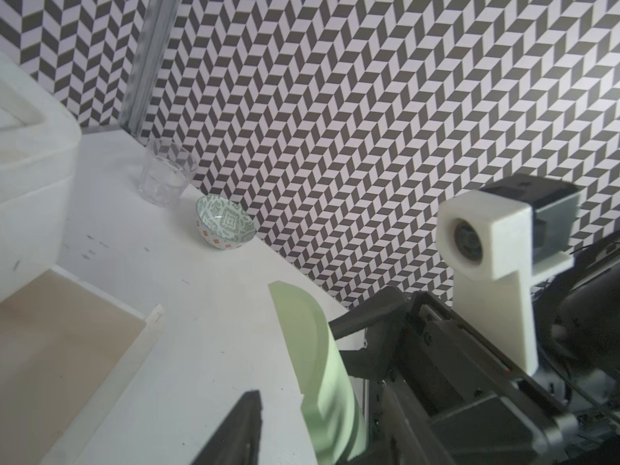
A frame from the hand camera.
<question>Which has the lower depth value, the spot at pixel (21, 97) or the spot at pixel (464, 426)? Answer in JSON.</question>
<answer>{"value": "spot at pixel (464, 426)"}</answer>
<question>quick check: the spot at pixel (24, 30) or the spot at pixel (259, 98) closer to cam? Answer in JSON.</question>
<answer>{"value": "spot at pixel (24, 30)"}</answer>
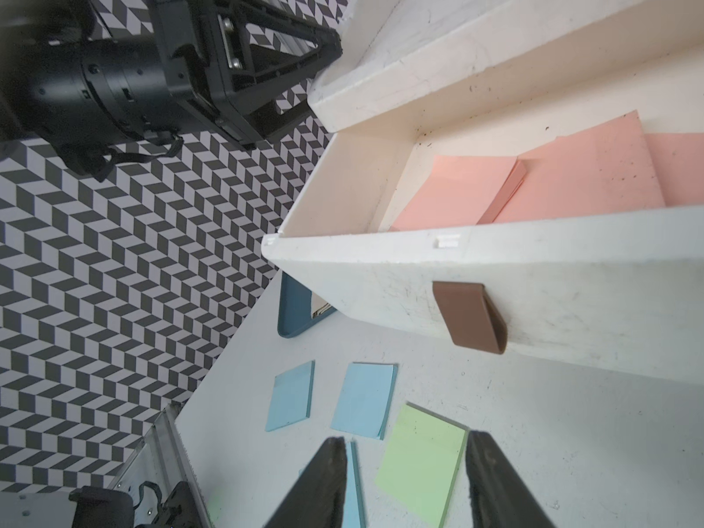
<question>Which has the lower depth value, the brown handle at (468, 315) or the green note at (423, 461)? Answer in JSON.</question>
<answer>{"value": "brown handle"}</answer>
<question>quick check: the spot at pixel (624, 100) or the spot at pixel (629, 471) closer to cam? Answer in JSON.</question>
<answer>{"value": "spot at pixel (624, 100)"}</answer>
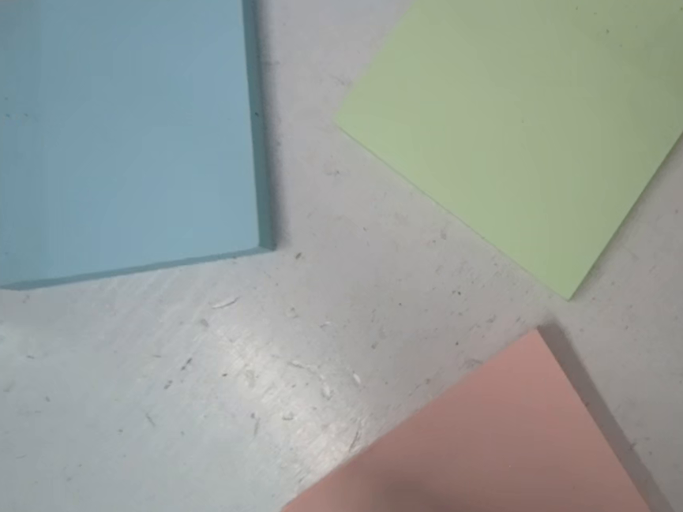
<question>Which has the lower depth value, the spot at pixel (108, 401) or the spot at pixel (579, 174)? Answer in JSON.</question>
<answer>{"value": "spot at pixel (579, 174)"}</answer>
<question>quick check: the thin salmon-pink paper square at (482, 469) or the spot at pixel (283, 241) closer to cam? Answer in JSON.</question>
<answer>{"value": "thin salmon-pink paper square at (482, 469)"}</answer>
